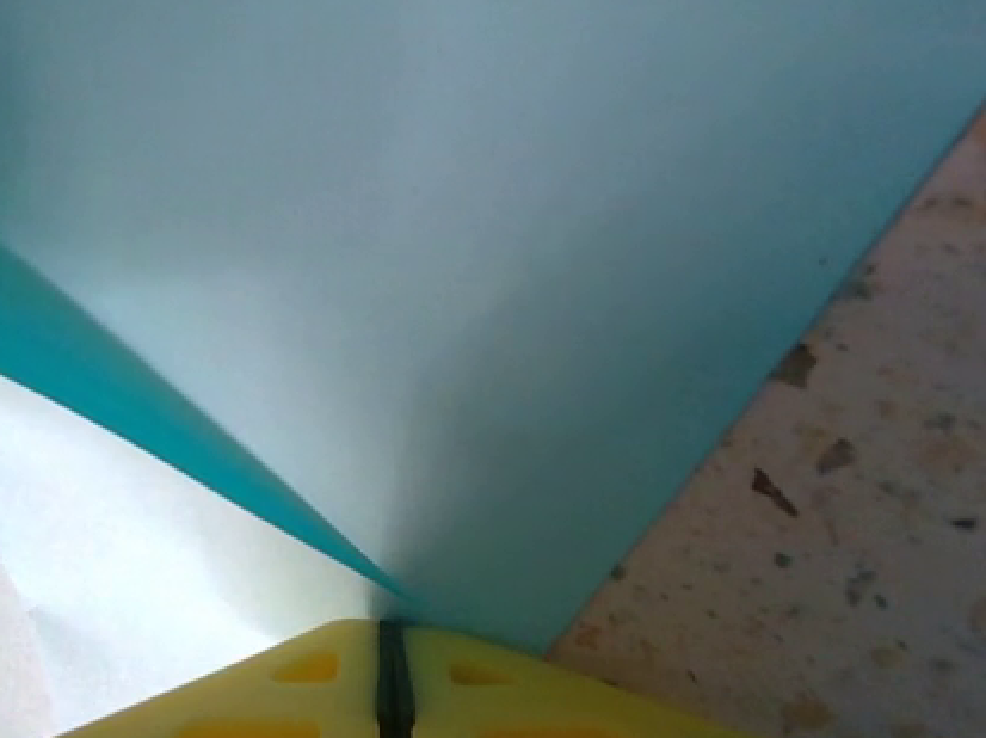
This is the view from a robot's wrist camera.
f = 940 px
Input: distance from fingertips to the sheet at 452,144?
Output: roughly 5.2cm
